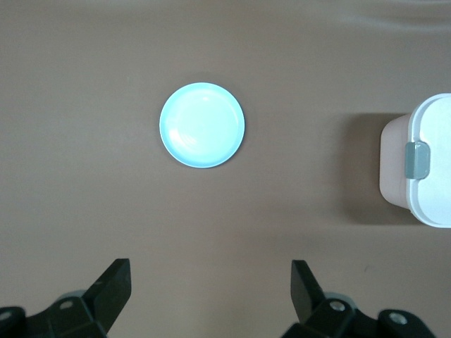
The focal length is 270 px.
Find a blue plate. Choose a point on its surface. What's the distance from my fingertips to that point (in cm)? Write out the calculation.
Where the fingertips would meet: at (210, 275), depth ≈ 16.4 cm
Blue plate: at (202, 124), depth ≈ 60.5 cm
Ahead = object depth − fingertip depth = 60.5 − 16.4 = 44.1 cm
Right of the fingertips ≈ -4.5 cm
Down from the fingertips ≈ -16.6 cm
Total distance = √(ahead² + right² + down²) = √(44.1² + (-4.5)² + (-16.6)²) = 47.3 cm
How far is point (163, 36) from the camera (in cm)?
60.4
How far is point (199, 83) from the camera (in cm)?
59.3
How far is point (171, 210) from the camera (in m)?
0.618
